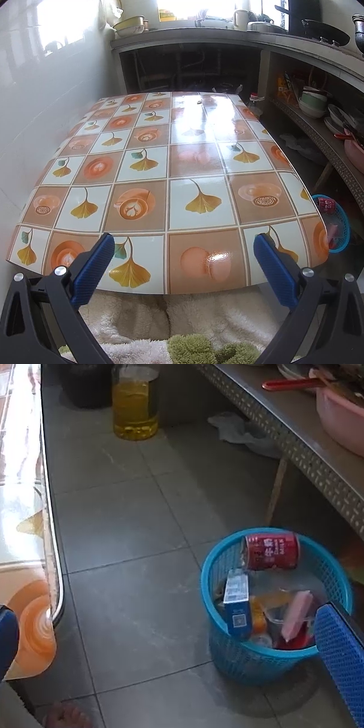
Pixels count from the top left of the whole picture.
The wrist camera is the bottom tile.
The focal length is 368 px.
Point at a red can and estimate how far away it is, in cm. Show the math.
Location: (271, 551)
Edges: (270, 533), (271, 569)
Size in pixels = √((271 - 270)² + (569 - 533)²) = 36 px
Real size ≈ 5.8 cm
Distance from the camera = focal length × real size / size in pixels = 368 × 5.8 / 36 = 59.3 cm
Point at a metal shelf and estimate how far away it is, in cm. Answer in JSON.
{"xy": [357, 498], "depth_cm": 49.8}
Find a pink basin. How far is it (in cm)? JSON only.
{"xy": [362, 426], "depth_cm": 51.1}
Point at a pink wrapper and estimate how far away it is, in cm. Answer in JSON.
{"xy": [297, 614], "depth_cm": 54.2}
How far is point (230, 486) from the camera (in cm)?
106.7
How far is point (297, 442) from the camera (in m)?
0.61
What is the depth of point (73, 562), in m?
0.84
